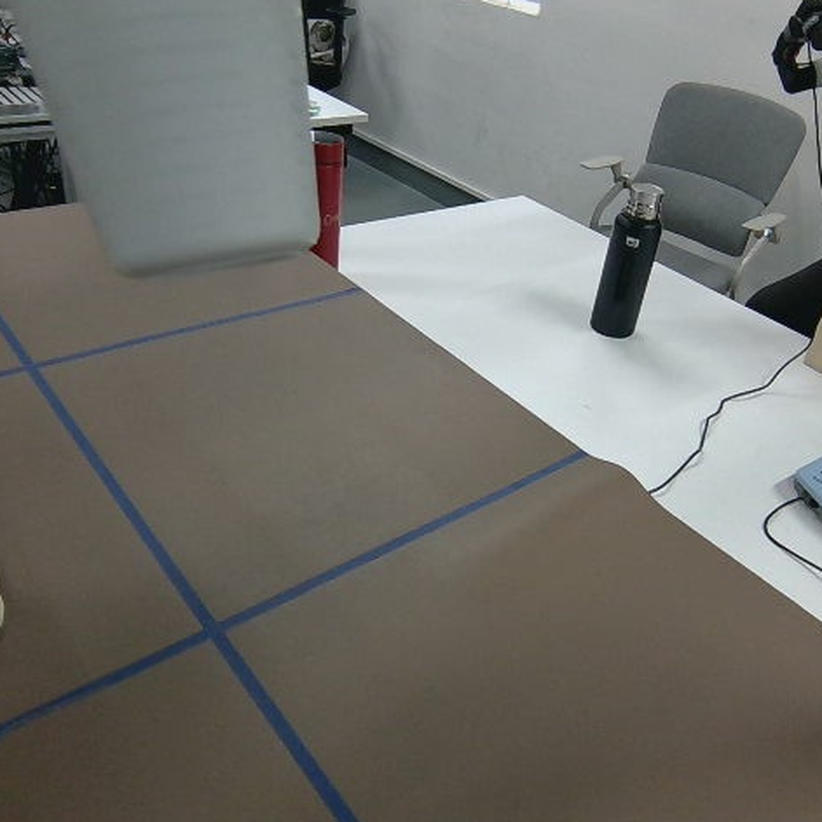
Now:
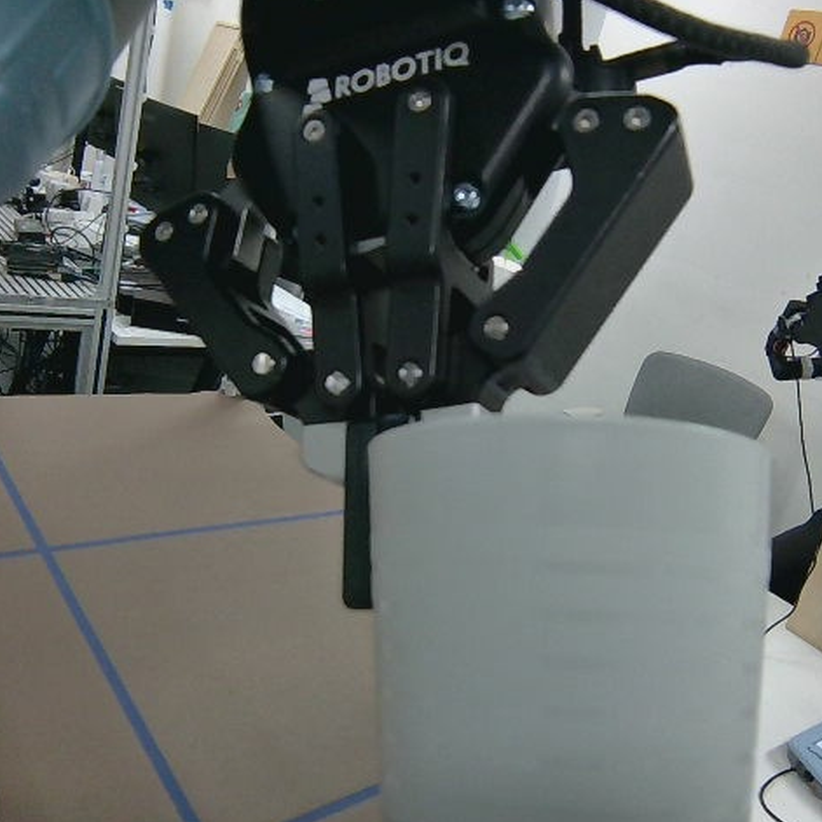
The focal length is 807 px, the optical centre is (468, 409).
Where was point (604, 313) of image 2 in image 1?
moved
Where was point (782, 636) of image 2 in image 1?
[798, 371]
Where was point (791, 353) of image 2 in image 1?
[803, 59]
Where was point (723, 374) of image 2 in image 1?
[751, 100]
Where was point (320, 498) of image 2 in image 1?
[312, 285]
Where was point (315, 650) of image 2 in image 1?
[306, 434]
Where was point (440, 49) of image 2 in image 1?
out of view
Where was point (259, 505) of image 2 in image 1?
[244, 299]
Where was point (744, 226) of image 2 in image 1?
out of view
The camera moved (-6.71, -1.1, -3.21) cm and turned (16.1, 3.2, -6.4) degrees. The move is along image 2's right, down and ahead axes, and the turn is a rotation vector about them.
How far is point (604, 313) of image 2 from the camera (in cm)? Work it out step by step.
Same point in image 1: it moved, so can't triangulate
Depth by eye: about 18.1 cm
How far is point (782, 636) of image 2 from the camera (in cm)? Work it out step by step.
Same point in image 1: (798, 371)
Lens distortion: small
With the camera's turn undone = (798, 371) rotated by (-16.1, -3.2, 6.4) degrees = (746, 635)
Parallax in x = 746 - 782 = -36 px
Pixels from centre = 746 - 468 = 278 px
Depth = (focal length * move right - pixels from centre * move ahead) / parallax = (807 * (-6.71) - 278 * (-3.21)) / (-36) = (-5414.97 - (-892.38)) / (-36) = -4522.59 / (-36) = 125.6 cm
